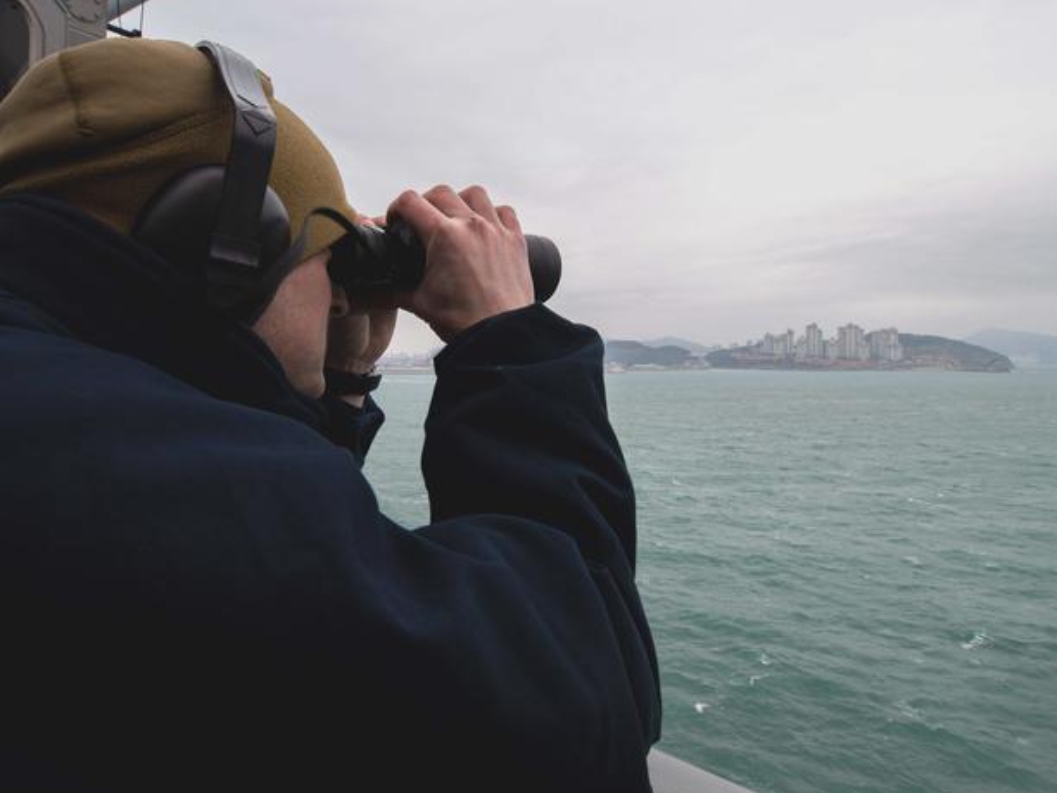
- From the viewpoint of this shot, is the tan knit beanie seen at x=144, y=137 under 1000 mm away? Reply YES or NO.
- YES
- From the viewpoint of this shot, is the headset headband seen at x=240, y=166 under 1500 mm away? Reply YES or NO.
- YES
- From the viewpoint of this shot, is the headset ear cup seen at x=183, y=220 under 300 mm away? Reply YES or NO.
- NO
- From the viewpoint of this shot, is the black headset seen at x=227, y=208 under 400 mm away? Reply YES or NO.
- NO
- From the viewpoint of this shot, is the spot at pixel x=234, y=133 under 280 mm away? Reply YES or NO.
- NO
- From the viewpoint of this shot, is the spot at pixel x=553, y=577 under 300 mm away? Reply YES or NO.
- NO
